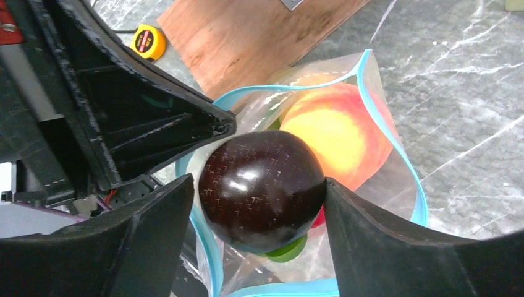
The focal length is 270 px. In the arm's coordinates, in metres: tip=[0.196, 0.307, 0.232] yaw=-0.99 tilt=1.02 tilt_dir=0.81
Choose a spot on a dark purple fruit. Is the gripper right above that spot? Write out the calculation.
Dark purple fruit: pixel (262, 185)
Going straight down, the gripper lands at: (256, 181)
Offset right in the picture ≈ 0.013 m
Offset up in the picture ≈ -0.002 m
Picture right, in the arm's axes = (cos(yaw), sin(yaw)) = (cos(-0.99), sin(-0.99)) = (0.549, -0.836)
Picture up, in the arm's axes = (-sin(yaw), cos(yaw)) = (0.836, 0.549)
Move = offset right × picture right + offset up × picture up = 0.013 × (0.549, -0.836) + (-0.002) × (0.836, 0.549) = (0.005, -0.012) m
Target = tip + move = (0.196, 0.307) + (0.005, -0.012) = (0.201, 0.295) m
Distance to move = √(0.005² + (-0.012)²) = 0.013 m
Lined up (within 0.02 m)? 0.013 < 0.02, so yes
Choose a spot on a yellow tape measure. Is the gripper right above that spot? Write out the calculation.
Yellow tape measure: pixel (149, 42)
Going straight down, the gripper lands at: (256, 181)
Offset right in the picture ≈ -0.273 m
Offset up in the picture ≈ 0.224 m
Picture right, in the arm's axes = (cos(yaw), sin(yaw)) = (cos(-0.99), sin(-0.99)) = (0.549, -0.836)
Picture up, in the arm's axes = (-sin(yaw), cos(yaw)) = (0.836, 0.549)
Move = offset right × picture right + offset up × picture up = -0.273 × (0.549, -0.836) + 0.224 × (0.836, 0.549) = (0.037, 0.351) m
Target = tip + move = (0.196, 0.307) + (0.037, 0.351) = (0.233, 0.658) m
Distance to move = √(0.037² + 0.351²) = 0.353 m
Lined up (within 0.02 m)? 0.353 ≥ 0.02, so no
